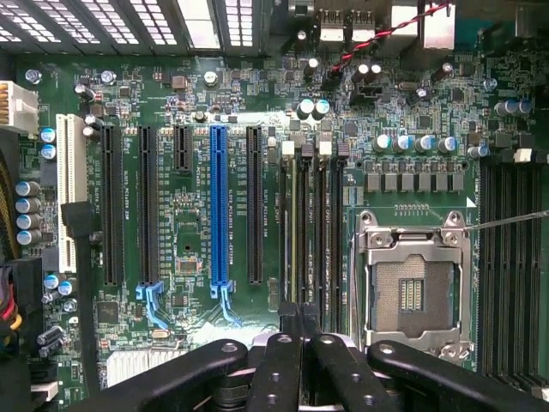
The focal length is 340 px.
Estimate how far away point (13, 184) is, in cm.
18.7
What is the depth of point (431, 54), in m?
0.182
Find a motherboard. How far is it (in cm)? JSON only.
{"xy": [249, 186], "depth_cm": 19.7}
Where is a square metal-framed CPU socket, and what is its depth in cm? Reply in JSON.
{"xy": [416, 283], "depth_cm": 20.5}
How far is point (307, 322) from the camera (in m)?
0.134
